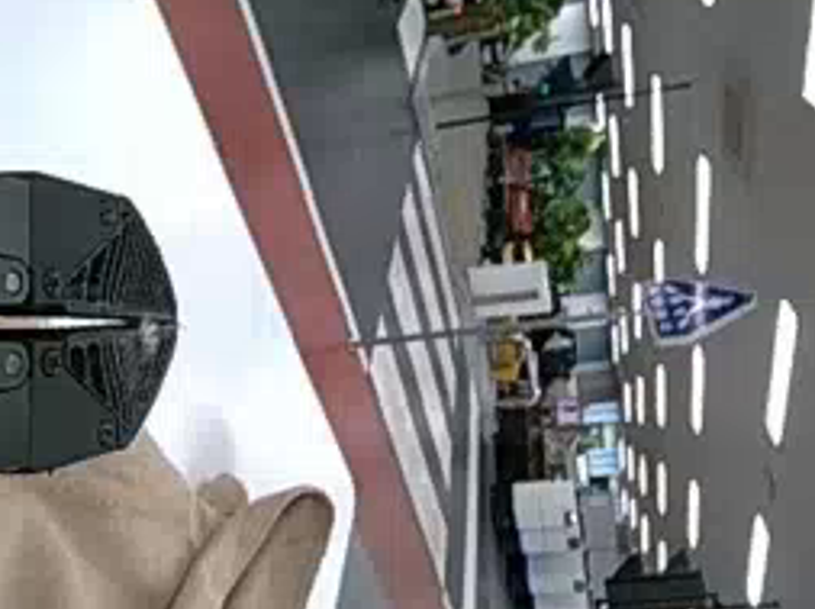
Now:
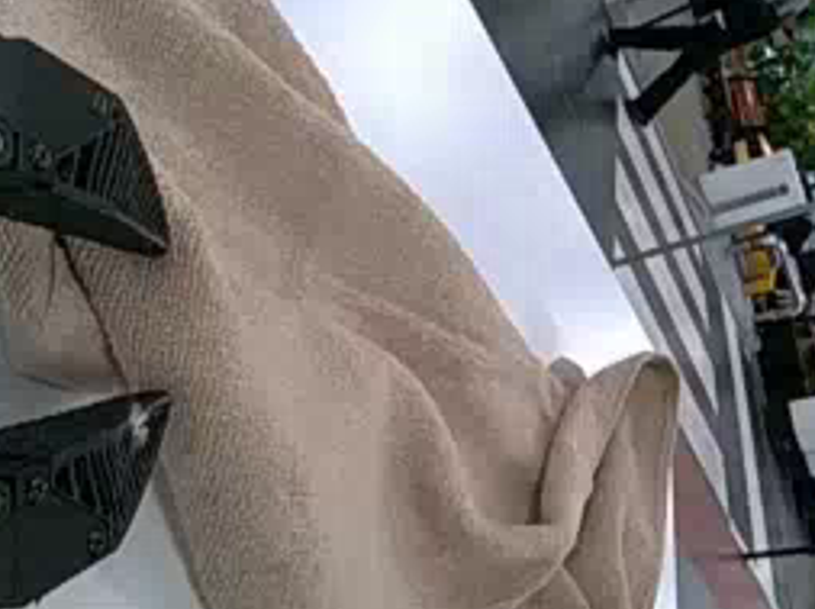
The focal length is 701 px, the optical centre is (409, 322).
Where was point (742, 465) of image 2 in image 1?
[464, 539]
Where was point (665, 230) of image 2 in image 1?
[429, 314]
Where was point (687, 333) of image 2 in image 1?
[433, 410]
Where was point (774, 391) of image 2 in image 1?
[503, 472]
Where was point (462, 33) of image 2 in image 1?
[204, 193]
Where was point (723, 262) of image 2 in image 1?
[476, 349]
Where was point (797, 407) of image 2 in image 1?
[519, 489]
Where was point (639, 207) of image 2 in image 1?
[409, 289]
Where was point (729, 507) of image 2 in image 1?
[445, 578]
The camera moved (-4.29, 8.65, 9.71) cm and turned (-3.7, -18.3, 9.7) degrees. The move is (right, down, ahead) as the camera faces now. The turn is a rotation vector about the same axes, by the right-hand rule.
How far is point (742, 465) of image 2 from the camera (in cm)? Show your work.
Match in image 1: (464, 539)
Lens distortion: small
Corrected for the turn = (464, 539) rotated by (3.7, 18.3, -9.7) degrees = (735, 474)
Disparity in y = 474 - 465 = 9 px, too small to triangulate
Estimated depth ≈ 609.1 cm
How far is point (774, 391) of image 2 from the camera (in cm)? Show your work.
Match in image 1: (503, 472)
Lens distortion: small
Corrected for the turn = (503, 472) rotated by (3.7, 18.3, -9.7) degrees = (770, 399)
Disparity in y = 399 - 391 = 8 px, too small to triangulate
Estimated depth ≈ 888.7 cm
